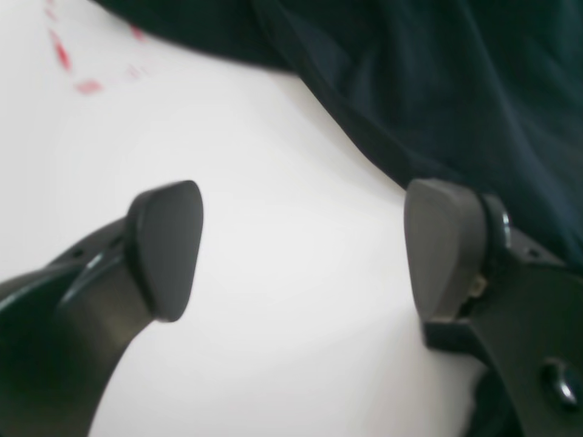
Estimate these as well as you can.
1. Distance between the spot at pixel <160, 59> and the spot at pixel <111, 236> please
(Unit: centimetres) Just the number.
27.7
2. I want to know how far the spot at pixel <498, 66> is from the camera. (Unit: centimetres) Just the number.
24.1
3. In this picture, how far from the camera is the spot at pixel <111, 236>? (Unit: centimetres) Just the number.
8.2
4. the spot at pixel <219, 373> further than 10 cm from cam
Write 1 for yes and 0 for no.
1
